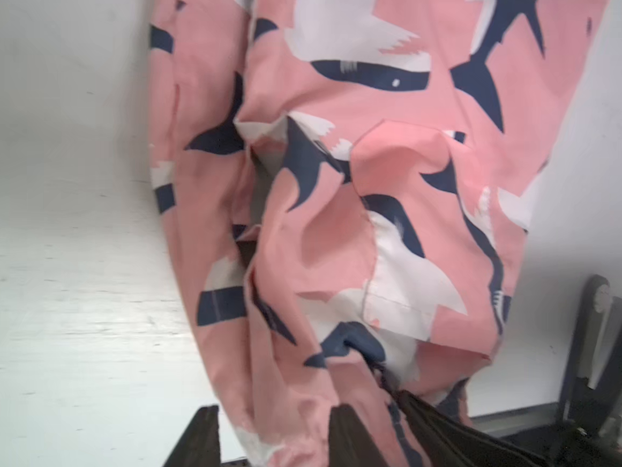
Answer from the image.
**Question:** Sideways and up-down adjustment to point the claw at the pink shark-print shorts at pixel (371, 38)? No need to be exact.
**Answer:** Right: 2 inches / up: 3 inches

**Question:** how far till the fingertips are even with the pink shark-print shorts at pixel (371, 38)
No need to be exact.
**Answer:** 7 inches

